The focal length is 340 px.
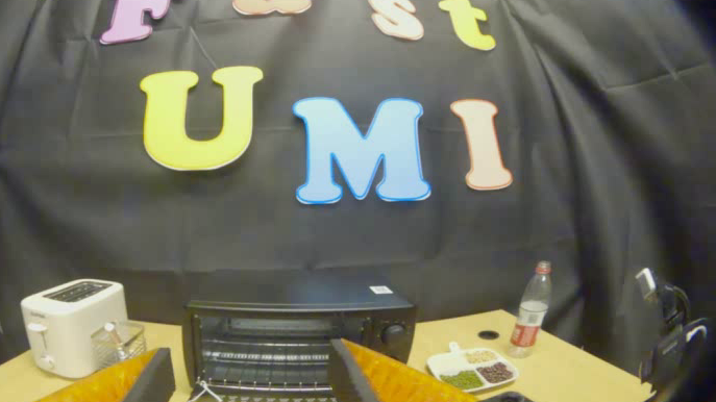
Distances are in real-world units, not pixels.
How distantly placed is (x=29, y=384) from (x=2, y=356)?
0.56m

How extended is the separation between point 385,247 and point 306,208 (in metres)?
0.24

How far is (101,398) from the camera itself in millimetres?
69

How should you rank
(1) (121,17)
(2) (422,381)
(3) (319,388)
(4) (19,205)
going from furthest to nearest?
1. (1) (121,17)
2. (4) (19,205)
3. (3) (319,388)
4. (2) (422,381)

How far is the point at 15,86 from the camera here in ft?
1.86

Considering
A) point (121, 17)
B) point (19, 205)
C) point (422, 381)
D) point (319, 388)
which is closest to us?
point (422, 381)

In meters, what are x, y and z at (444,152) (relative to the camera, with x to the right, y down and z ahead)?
(0.268, -0.159, 0.976)

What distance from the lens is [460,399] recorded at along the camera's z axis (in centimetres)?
9.3

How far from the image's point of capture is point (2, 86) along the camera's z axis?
511 millimetres

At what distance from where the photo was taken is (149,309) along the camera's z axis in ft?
2.38

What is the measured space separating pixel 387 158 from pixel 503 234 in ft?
1.55

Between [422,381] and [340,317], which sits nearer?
[422,381]

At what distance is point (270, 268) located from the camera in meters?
0.82

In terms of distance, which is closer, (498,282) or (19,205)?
(19,205)

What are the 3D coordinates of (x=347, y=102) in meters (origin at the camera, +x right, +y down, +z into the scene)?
(-0.016, -0.315, 0.917)

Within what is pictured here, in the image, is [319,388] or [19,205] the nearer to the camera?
[319,388]

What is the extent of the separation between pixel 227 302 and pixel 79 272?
1.970 feet

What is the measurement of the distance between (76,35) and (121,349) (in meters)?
1.10

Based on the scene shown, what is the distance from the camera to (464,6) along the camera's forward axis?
1091 millimetres

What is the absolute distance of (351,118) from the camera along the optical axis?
0.92 meters

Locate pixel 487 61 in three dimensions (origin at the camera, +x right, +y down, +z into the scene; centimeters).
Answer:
(52.6, -55.5, 107.9)

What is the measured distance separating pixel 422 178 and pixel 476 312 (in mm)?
498

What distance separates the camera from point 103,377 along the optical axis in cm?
8.3
